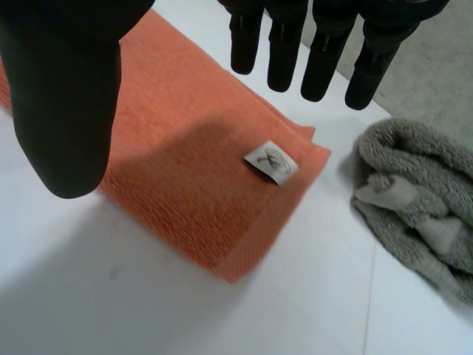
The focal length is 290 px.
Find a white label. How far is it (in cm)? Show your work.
Location: (268, 158)
Edges: (256, 149), (291, 175)
Span in the image = √((291 − 256)² + (175 − 149)²) = 44 px
True span ≈ 3.6 cm
Depth = focal length × true span / span in the image = 290 × 3.6 / 44 = 23.7 cm
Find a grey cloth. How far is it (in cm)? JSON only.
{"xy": [412, 175], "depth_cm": 22.9}
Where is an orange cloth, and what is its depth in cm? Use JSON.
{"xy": [189, 121], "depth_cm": 22.2}
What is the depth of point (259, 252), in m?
0.177
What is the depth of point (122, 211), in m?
0.150
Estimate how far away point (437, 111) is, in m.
0.553
